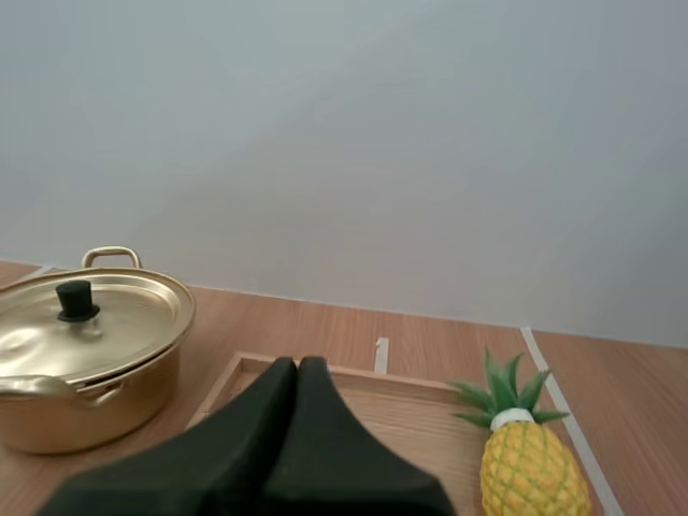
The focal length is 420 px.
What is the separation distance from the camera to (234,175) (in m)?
0.467

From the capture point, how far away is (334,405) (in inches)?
3.43

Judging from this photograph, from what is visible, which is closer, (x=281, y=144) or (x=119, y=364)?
(x=119, y=364)

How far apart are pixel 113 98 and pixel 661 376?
650 mm

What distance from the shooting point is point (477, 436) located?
32.0 cm

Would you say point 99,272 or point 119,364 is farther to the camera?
point 99,272

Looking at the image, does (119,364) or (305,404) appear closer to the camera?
(305,404)

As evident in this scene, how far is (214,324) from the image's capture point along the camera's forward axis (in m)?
0.458

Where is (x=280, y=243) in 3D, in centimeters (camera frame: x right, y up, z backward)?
(-7.9, 2.2, -49.3)

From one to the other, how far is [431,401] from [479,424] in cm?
6.7

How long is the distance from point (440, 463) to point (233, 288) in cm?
33.1

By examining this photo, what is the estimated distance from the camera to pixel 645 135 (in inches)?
15.56

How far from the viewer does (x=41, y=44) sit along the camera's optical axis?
0.436m

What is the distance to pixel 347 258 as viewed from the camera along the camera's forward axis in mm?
489

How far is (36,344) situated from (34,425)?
0.053 metres

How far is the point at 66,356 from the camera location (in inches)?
10.83

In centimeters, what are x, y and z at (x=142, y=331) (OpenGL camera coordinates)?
(-15.3, -5.2, -31.1)
